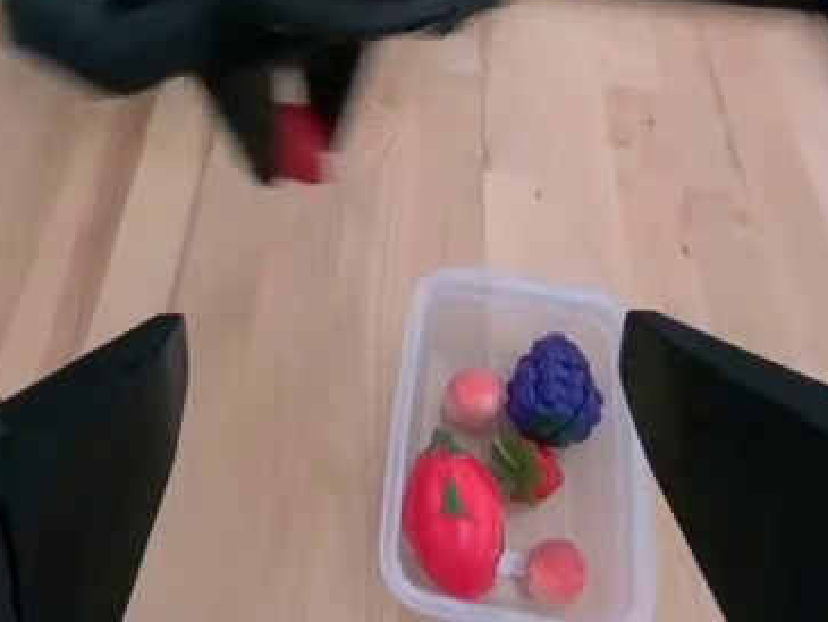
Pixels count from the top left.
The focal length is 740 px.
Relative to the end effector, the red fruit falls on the right.
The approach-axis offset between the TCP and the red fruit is 0.17 metres.
